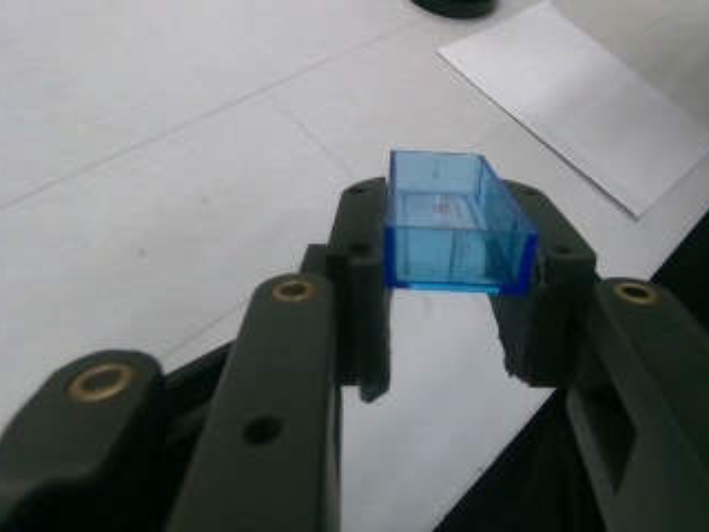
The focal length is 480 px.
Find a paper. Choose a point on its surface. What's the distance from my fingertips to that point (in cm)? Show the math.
Where the fingertips would meet: pixel (426, 245), depth ≈ 10.8 cm
Paper: pixel (543, 72), depth ≈ 29.3 cm
Ahead = object depth - fingertip depth = 29.3 - 10.8 = 18.5 cm
Right of the fingertips ≈ 8.0 cm
Down from the fingertips ≈ -11.4 cm
Distance = √(ahead² + right² + down²) = √(18.5² + 8.0² + (-11.4)²) = 23.2 cm
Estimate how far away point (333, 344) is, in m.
0.07
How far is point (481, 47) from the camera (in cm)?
29.4
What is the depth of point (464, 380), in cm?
18.9
